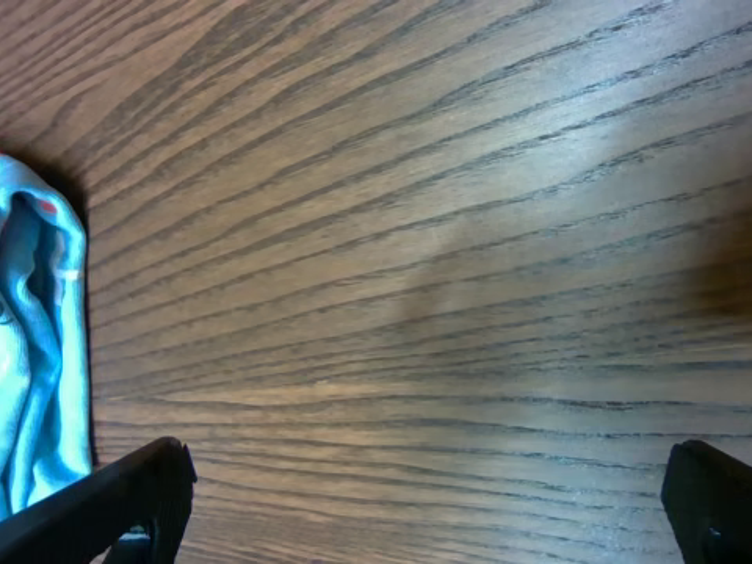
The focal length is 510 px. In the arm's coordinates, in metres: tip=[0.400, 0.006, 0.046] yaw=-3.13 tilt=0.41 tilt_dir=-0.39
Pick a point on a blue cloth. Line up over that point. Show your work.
Blue cloth: at (10, 353)
Where the gripper would land: (500, 354)
Offset right in the image ≈ -0.198 m
Offset up in the image ≈ -0.025 m
Image right, in the arm's axes = (cos(yaw), sin(yaw)) = (cos(-3.13), sin(-3.13)) = (-1.000, -0.012)
Image up, in the arm's axes = (-sin(yaw), cos(yaw)) = (0.012, -1.000)
Move = offset right × image right + offset up × image up = -0.198 × (-1.000, -0.012) + (-0.025) × (0.012, -1.000) = (0.198, 0.027) m
New position = tip + move = (0.400, 0.006) + (0.198, 0.027) = (0.598, 0.033) m
Length of the move = √(0.198² + 0.027²) = 0.200 m
Lined up before the move (within 0.02 m)? 0.200 ≥ 0.02, so no
